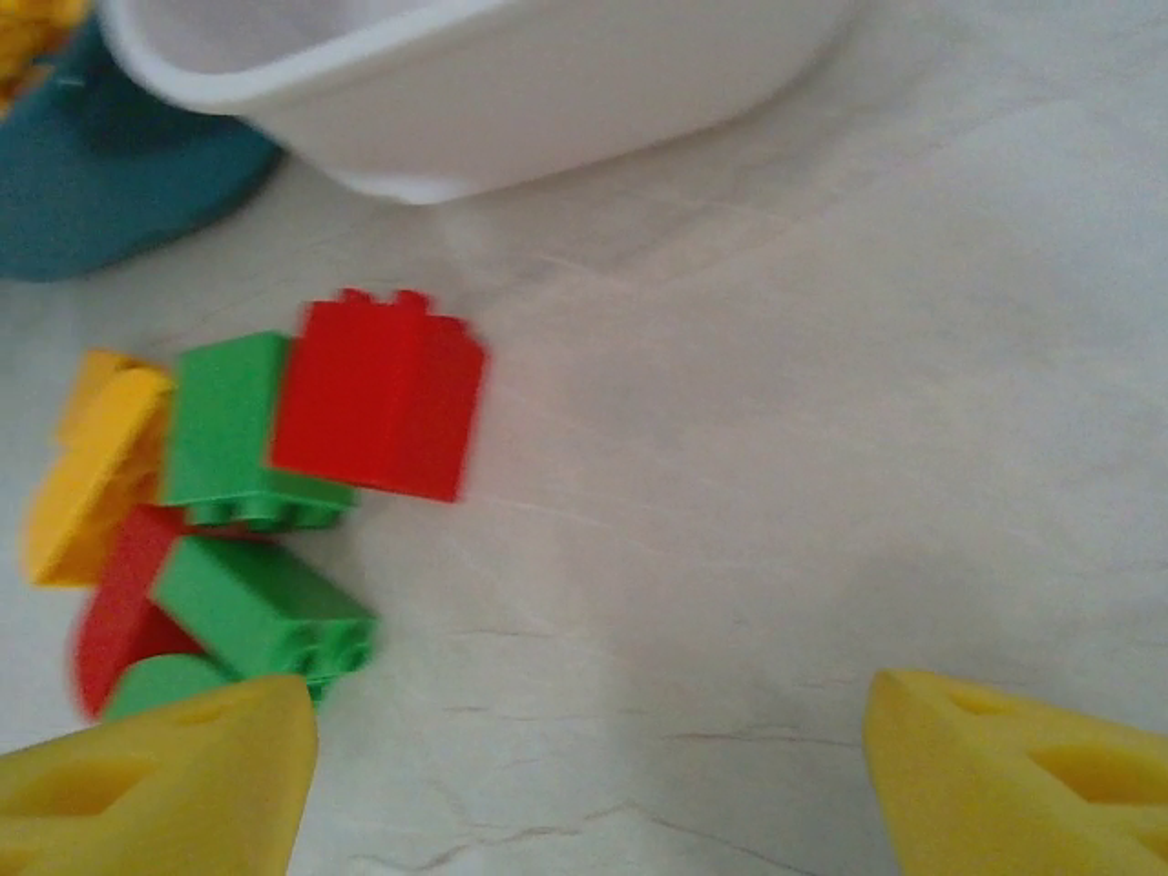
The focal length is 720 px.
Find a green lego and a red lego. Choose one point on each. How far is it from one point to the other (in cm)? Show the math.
Green lego: pixel (261, 610), depth ≈ 14.8 cm
Red lego: pixel (384, 378), depth ≈ 14.8 cm
Difference across the image ≈ 5.4 cm
Depth difference = 14.8 − 14.8 = 0.0 cm
Distance = √(difference across the image² + depth difference²) = √(5.4² + 0.0²) = 5.4 cm
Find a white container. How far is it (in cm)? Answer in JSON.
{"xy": [424, 101], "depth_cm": 13.5}
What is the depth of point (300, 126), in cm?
14.2
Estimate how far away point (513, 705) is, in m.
0.15
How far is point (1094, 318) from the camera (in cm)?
12.7
